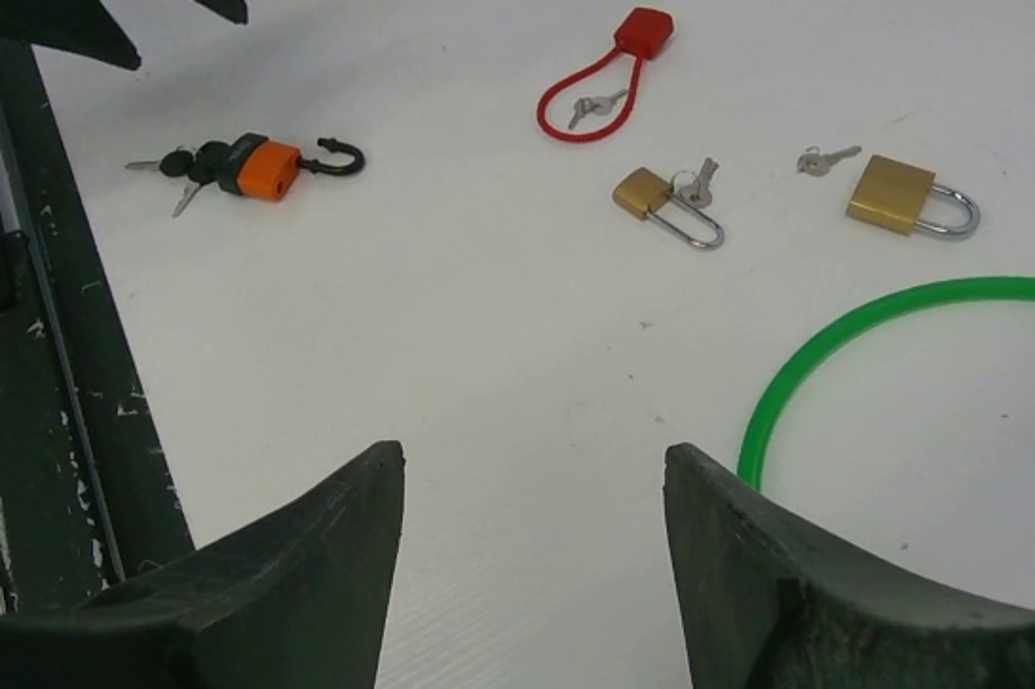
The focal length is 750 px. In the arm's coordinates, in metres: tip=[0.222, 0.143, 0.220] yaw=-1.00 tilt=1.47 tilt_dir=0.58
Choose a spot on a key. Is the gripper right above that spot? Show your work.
Key: pixel (809, 162)
Spot straight below the gripper: (575, 680)
Offset right in the picture ~ 0.159 m
Offset up in the picture ~ 0.310 m
Picture right, in the arm's axes = (cos(yaw), sin(yaw)) = (cos(-1.00), sin(-1.00)) = (0.540, -0.841)
Picture up, in the arm's axes = (-sin(yaw), cos(yaw)) = (0.841, 0.540)
Move = offset right * picture right + offset up * picture up = 0.159 * (0.540, -0.841) + 0.310 * (0.841, 0.540) = (0.347, 0.034) m
Goal = tip + move = (0.222, 0.143) + (0.347, 0.034) = (0.569, 0.177) m
Distance to move = sqrt(0.347**2 + 0.034**2) = 0.349 m
Lined up (within 0.02 m)? 0.349 >= 0.02, so no
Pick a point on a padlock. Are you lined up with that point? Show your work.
Padlock: pixel (895, 188)
Spot straight below the gripper: (575, 680)
Offset right in the picture ~ 0.199 m
Offset up in the picture ~ 0.271 m
Picture right, in the arm's axes = (cos(yaw), sin(yaw)) = (cos(-1.00), sin(-1.00)) = (0.540, -0.841)
Picture up, in the arm's axes = (-sin(yaw), cos(yaw)) = (0.841, 0.540)
Move = offset right * picture right + offset up * picture up = 0.199 * (0.540, -0.841) + 0.271 * (0.841, 0.540) = (0.335, -0.021) m
Goal = tip + move = (0.222, 0.143) + (0.335, -0.021) = (0.557, 0.122) m
Distance to move = sqrt(0.335**2 + (-0.021)**2) = 0.336 m
Lined up (within 0.02 m)? 0.336 >= 0.02, so no
